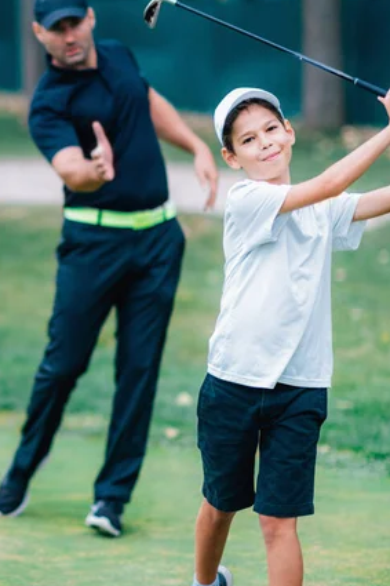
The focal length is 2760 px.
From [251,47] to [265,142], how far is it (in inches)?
1284

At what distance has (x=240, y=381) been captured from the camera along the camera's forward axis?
718 centimetres

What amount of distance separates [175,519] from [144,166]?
1368 millimetres

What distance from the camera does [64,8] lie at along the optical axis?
9881mm

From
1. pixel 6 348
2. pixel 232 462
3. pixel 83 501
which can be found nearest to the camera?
pixel 232 462

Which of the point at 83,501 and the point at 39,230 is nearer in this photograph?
the point at 83,501

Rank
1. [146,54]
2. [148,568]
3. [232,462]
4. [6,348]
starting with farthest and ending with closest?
[146,54], [6,348], [148,568], [232,462]

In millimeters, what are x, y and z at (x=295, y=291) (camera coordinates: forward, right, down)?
(7174, 261, -4)

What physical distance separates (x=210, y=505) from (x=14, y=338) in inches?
395

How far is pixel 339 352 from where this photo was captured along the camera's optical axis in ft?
53.7

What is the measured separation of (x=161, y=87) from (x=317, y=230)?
35.8m

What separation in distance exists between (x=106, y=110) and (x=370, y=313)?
839cm

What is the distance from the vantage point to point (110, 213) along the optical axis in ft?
33.1

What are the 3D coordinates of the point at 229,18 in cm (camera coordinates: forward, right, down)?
(4159, 52, -413)

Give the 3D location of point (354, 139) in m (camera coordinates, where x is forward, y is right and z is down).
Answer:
(34.45, 1.99, -1.91)

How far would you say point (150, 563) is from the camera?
936cm

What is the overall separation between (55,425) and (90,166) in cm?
131

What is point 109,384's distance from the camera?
1524cm

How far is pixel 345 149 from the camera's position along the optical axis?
3289 cm

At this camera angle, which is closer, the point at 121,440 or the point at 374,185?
the point at 121,440

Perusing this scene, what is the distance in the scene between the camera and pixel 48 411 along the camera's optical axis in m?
10.4

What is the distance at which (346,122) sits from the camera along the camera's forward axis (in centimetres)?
3673

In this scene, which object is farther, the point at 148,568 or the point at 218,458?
the point at 148,568
